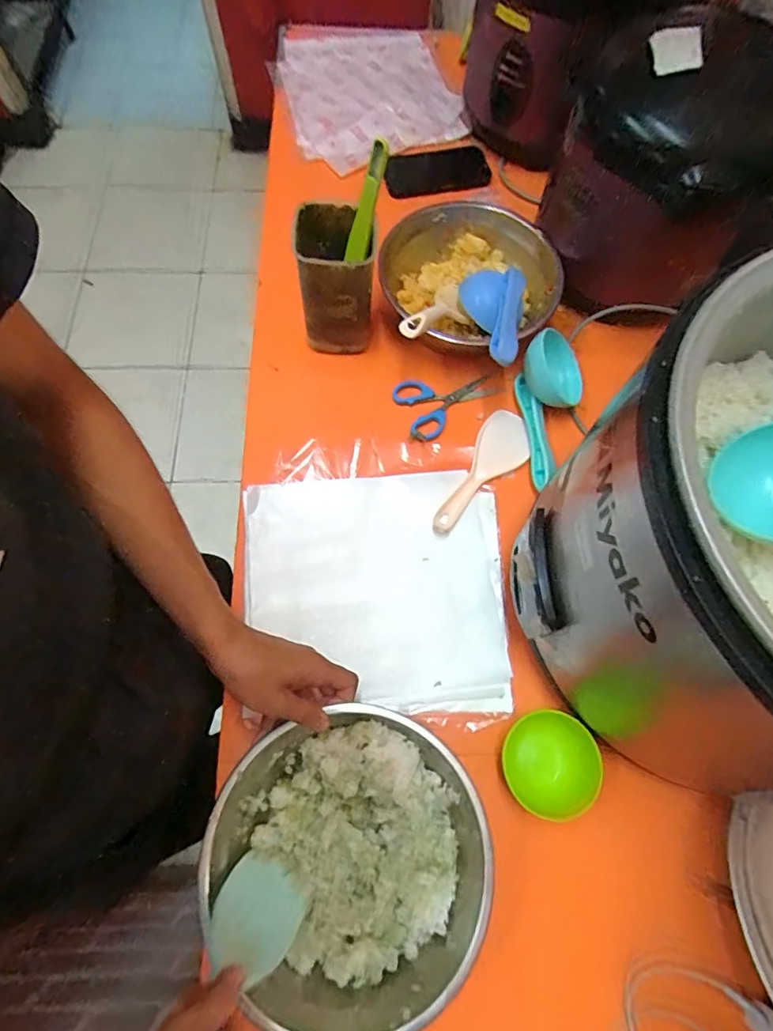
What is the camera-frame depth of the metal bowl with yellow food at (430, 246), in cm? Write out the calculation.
Opposite edges: (377, 274), (563, 274)
Physical size parallel to the image plane: about 25.4 cm
Size in the image = 563 - 377 = 186 px
Focal length: about 490 px
Depth = focal length * physical size / size in the image = 490 * 25.4 / 186 = 66.9 cm
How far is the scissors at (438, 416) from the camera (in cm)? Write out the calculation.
Opposite edges: (392, 399), (495, 391)
Physical size parallel to the image plane: about 13.5 cm
Size in the image = sqrt((495 - 392)^2 + (399 - 391)^2) = 103 px
Depth = focal length * physical size / size in the image = 490 * 13.5 / 103 = 64.2 cm
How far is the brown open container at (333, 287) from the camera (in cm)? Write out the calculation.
Opposite edges: (333, 202), (333, 354)
Physical size parallel to the image plane: about 18.6 cm
Size in the image = 354 - 202 = 152 px
Depth = focal length * physical size / size in the image = 490 * 18.6 / 152 = 60.0 cm
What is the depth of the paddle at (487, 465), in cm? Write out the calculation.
Opposite edges: (509, 411), (444, 535)
Physical size parallel to the image plane: about 17.0 cm
Size in the image = sqrt((509 - 444)^2 + (535 - 411)^2) = 140 px
Depth = focal length * physical size / size in the image = 490 * 17.0 / 140 = 59.5 cm
